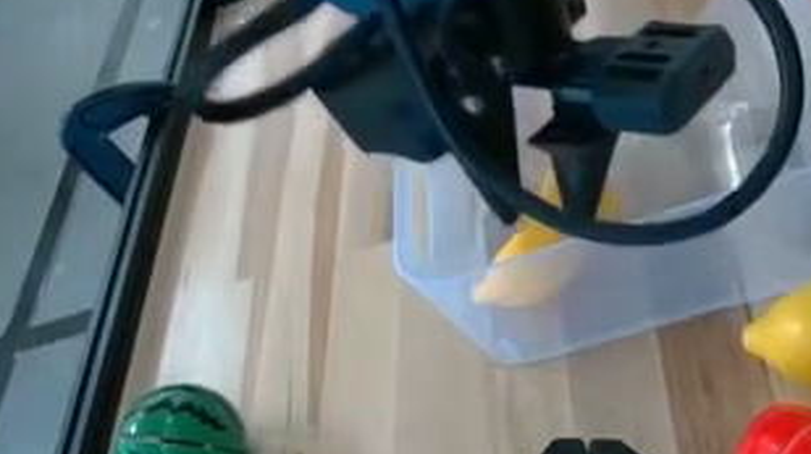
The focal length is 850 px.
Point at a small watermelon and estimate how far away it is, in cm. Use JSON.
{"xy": [182, 444], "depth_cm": 40.1}
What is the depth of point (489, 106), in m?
0.311
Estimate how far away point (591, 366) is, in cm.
39.8
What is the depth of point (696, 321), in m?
0.390
